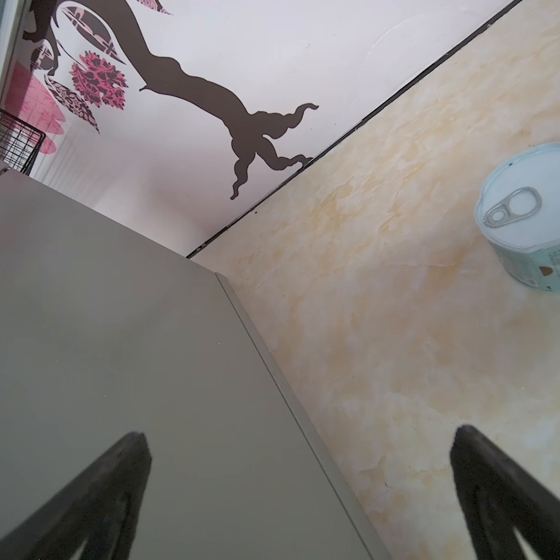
Operator: Would you say the end effector should go up or down, in its camera view, to point directly at the teal can seen at (x=552, y=227)?
Robot: Up
Operator: Quick check: fingertips to the teal can seen at (x=552, y=227), along the approach axis, how far? A rough figure will do.
Robot: Around 113 mm
Operator: sideways move needed to align with the teal can seen at (x=552, y=227)? A rough figure will do.
Robot: 153 mm to the right
